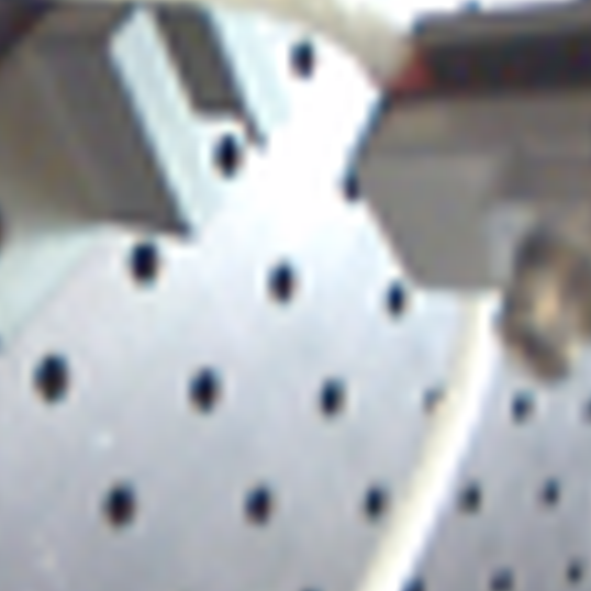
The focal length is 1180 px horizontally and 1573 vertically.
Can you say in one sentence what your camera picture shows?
It shows a blurry close view of a pale surface dotted with dark holes, with grey angular parts reaching in from the top and a cream-coloured strip curving down the right side.

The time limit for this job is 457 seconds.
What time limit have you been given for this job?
The time limit is 457 seconds.

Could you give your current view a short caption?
Grey parts over a pale, hole-dotted surface

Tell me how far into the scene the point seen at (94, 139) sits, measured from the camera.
approx. 19.3 cm

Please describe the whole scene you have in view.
A pale grey surface with rows of dark round holes fills most of the view, and a light curved strip crosses it on the right. Grey angular parts, possibly belonging to your gripper, come in from the top left and top right. At the right edge there is a blurry brownish object that I can't identify.

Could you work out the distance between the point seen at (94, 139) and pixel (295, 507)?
approx. 8.4 cm

